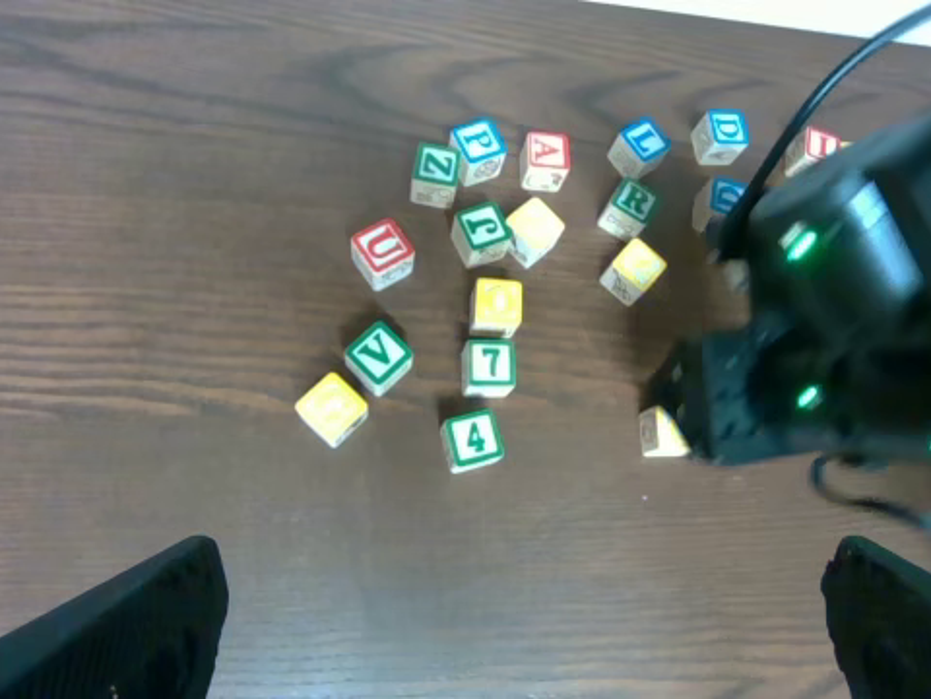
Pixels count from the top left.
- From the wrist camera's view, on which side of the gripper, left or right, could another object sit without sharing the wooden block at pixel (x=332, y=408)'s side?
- right
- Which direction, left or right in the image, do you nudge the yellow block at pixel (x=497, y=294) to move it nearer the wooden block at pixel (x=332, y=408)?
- left
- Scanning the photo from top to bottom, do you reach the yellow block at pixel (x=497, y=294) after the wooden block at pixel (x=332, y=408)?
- no
